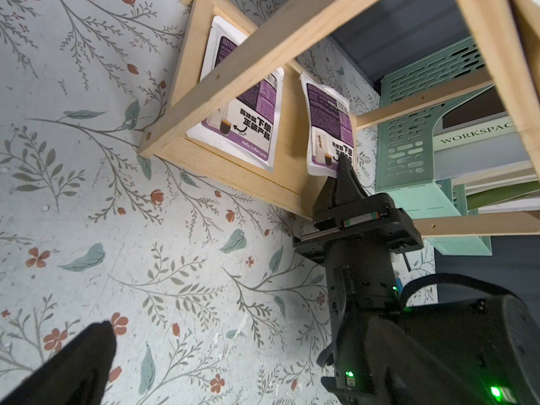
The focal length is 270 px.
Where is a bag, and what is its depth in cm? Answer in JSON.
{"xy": [331, 137], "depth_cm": 31.0}
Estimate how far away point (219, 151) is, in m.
0.245
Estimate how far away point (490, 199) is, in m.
0.495
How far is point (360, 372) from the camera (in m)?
0.200
